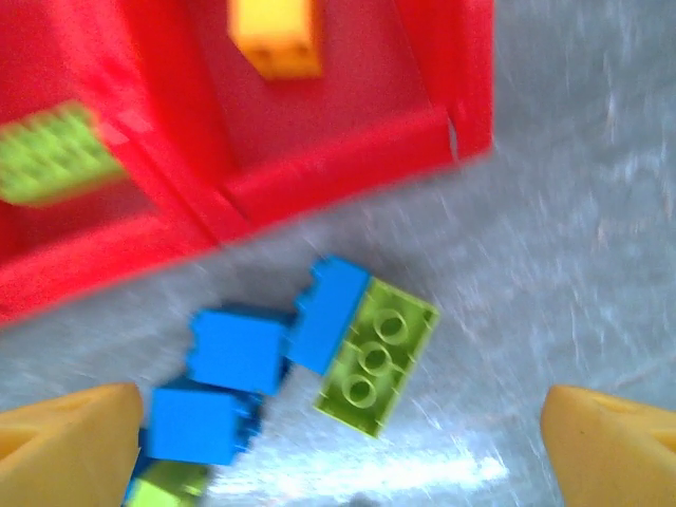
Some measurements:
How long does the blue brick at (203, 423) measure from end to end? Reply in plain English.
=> Probably 0.049 metres.
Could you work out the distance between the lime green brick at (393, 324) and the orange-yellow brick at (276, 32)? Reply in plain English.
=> 0.134 metres or so.
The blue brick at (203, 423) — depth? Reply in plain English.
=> That's 0.179 metres.
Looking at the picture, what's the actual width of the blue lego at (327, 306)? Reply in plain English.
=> I'd put it at 0.025 metres.
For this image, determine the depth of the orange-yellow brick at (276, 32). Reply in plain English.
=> Looks like 0.169 metres.
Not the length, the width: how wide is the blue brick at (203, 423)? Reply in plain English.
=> It's about 0.033 metres across.
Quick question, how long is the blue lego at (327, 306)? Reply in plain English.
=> It's about 0.047 metres long.
